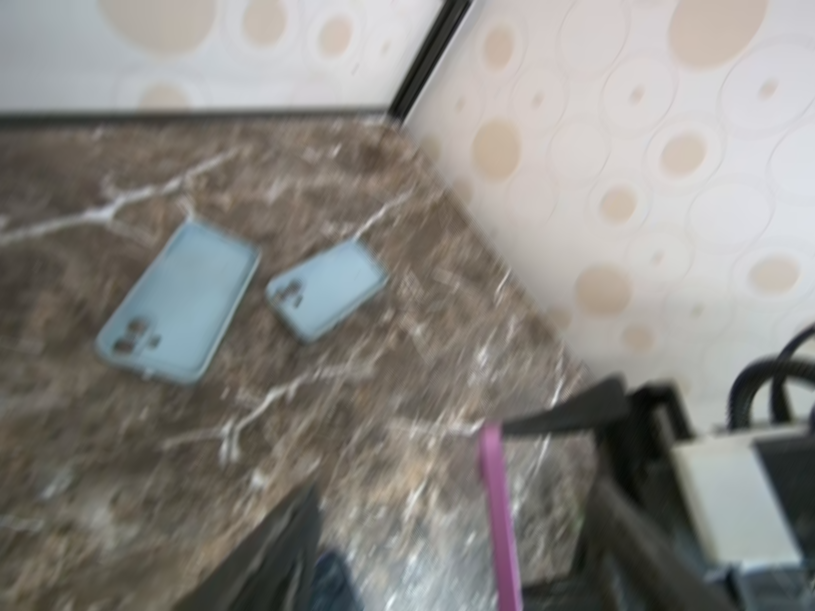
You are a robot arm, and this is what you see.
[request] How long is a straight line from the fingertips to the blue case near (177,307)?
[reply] Something like 33.4 centimetres.
